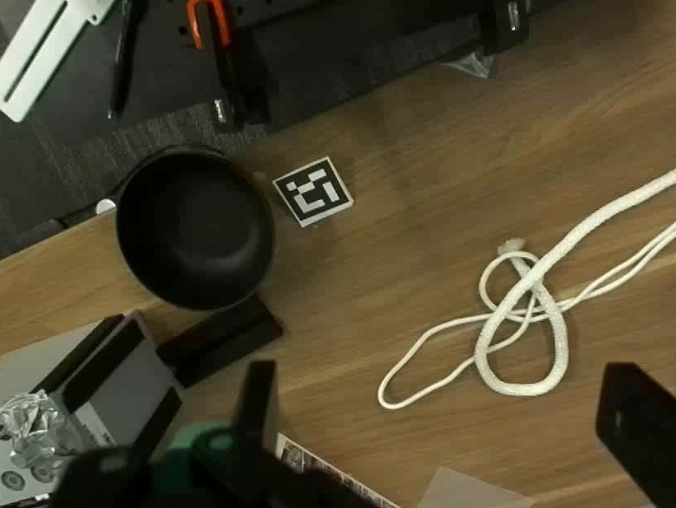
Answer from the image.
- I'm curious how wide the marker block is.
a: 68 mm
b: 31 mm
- a
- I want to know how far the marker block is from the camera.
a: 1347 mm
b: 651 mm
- b
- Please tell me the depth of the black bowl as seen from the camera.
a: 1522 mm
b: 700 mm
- b
